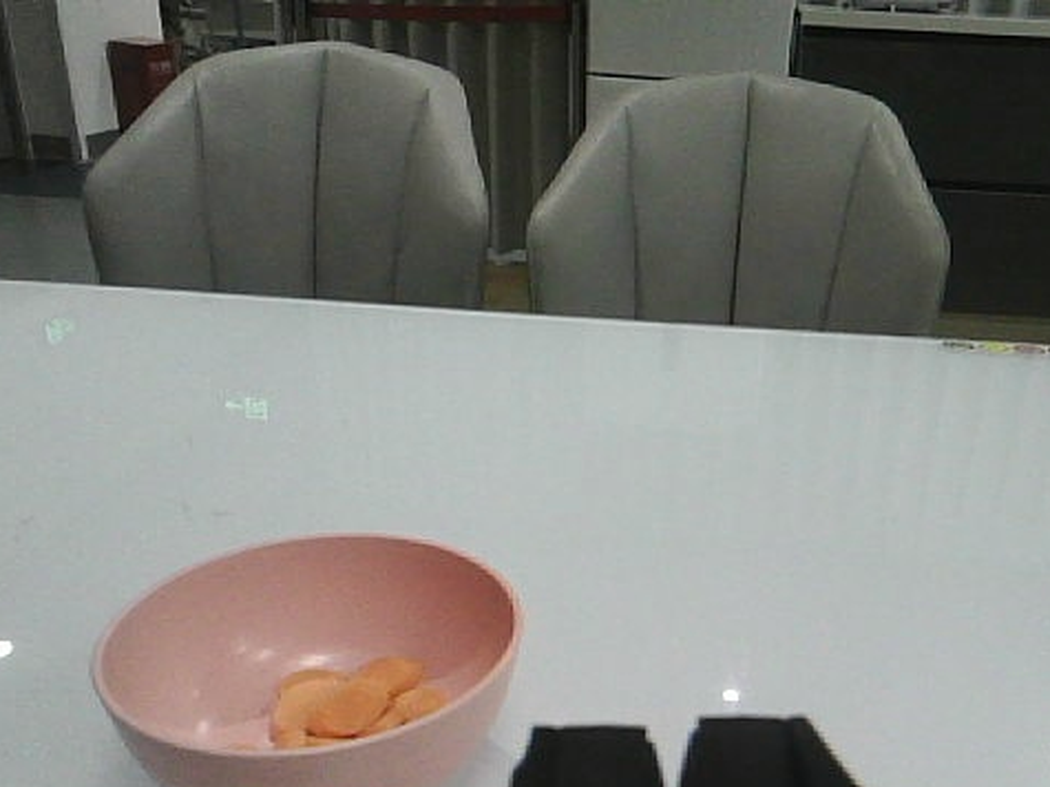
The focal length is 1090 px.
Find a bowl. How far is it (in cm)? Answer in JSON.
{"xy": [193, 662], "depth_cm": 37.0}
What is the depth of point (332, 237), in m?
1.366
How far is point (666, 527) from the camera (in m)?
0.572
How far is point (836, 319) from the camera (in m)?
1.260
